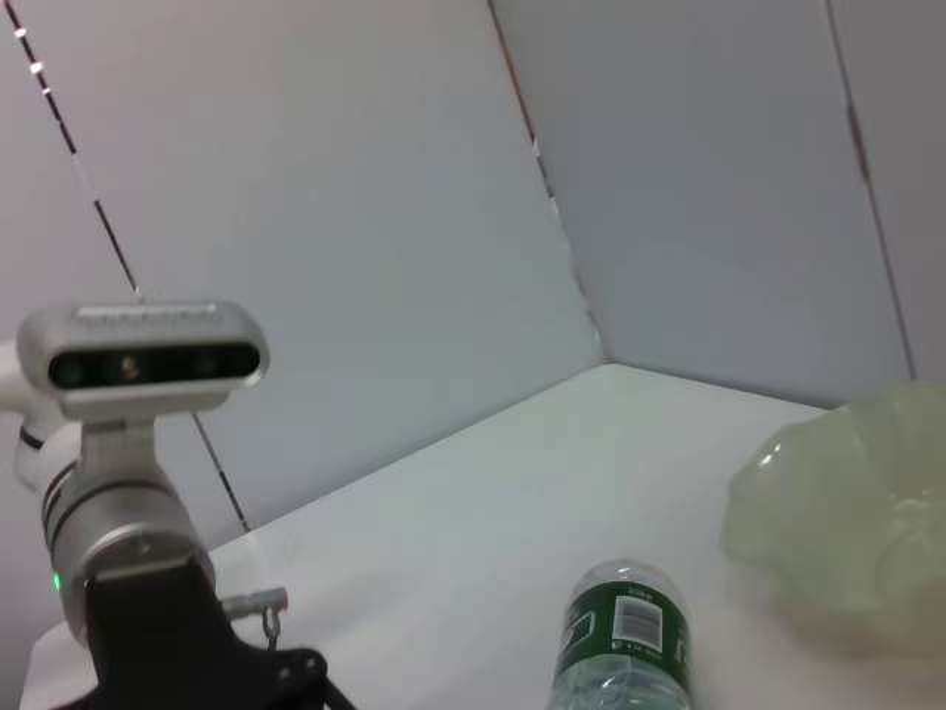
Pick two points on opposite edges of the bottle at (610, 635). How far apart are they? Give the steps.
Actual size ≈ 5.5 cm
Opposite edges: (563, 635), (688, 635)
Size in pixels = 688 - 563 = 125 px
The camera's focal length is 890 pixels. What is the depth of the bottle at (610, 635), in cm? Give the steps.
Distance = focal length * actual size / size in pixels = 890 * 5.5 / 125 = 39.2 cm
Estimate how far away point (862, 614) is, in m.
0.371
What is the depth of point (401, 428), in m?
0.895
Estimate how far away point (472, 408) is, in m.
0.918
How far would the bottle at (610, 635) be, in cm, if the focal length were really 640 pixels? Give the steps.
Distance = focal length * actual size / size in pixels = 640 * 5.5 / 125 = 28.2 cm
